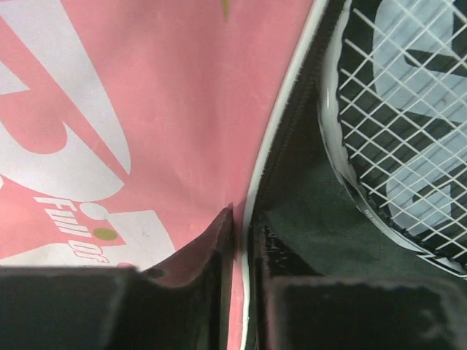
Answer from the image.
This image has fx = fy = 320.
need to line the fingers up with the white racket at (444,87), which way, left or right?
right
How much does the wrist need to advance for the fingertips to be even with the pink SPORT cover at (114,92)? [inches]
Looks like 1.3in.
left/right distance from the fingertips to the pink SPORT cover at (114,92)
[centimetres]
Something like 5.7cm to the left.
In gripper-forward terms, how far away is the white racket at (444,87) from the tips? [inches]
The white racket at (444,87): 1.0in.
